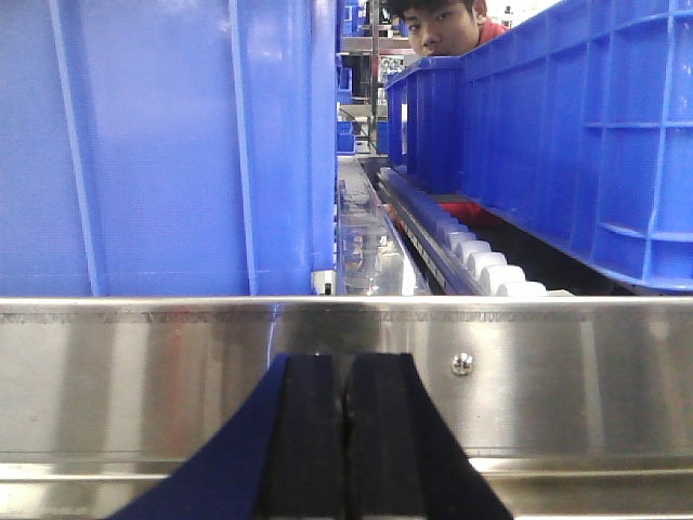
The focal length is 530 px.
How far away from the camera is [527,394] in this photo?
0.23 metres

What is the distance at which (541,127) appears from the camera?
360 mm

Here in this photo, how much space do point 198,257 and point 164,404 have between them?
0.07 metres

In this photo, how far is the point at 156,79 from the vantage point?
0.21 m

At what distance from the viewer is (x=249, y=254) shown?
0.23 meters

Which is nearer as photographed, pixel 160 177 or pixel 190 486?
pixel 190 486

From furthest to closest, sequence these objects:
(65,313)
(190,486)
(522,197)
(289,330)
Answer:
(522,197), (289,330), (65,313), (190,486)

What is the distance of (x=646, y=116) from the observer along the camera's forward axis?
26.0 centimetres

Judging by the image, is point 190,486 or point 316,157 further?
point 316,157

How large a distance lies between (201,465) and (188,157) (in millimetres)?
161

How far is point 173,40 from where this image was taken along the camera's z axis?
205 millimetres

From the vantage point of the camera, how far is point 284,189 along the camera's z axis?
0.743 ft

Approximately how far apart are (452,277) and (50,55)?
0.29 m

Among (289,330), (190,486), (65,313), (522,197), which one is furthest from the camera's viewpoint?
(522,197)

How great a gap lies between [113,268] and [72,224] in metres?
0.02

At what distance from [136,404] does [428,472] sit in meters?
0.18

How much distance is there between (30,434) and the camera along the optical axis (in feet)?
0.74

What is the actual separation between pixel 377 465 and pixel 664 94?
25.6 centimetres

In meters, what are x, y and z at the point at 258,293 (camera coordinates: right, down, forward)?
(-0.032, 0.025, 0.239)

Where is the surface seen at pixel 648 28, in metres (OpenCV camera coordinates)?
(0.146, -0.096, 0.251)

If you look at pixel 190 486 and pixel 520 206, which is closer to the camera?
pixel 190 486

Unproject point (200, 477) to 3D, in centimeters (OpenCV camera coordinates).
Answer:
(-1.7, 3.2, 7.3)

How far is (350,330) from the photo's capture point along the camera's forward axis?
23.8 centimetres
